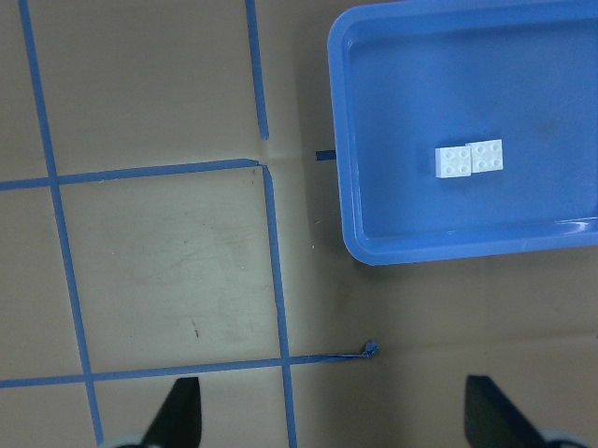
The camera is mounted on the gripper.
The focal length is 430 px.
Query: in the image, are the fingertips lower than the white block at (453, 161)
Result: Yes.
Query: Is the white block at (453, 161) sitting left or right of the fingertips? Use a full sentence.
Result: Relative to the end effector, the white block at (453, 161) falls on the right.
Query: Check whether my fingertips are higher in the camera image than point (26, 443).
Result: Yes.
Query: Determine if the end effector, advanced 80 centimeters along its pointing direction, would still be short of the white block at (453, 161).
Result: No.
